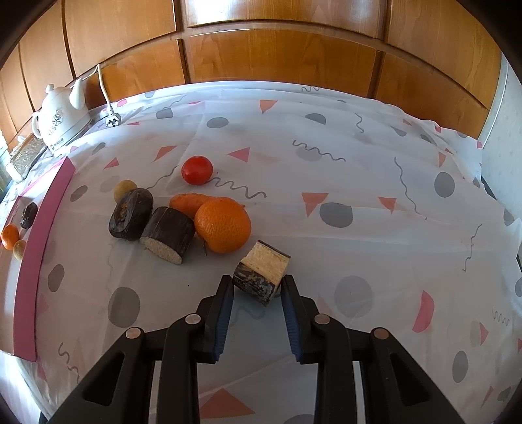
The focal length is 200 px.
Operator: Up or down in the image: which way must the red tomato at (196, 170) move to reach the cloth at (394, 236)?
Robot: down
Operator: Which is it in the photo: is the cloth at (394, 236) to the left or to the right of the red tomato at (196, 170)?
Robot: right
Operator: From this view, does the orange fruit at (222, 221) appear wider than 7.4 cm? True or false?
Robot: false
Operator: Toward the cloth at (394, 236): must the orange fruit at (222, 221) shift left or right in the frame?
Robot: right
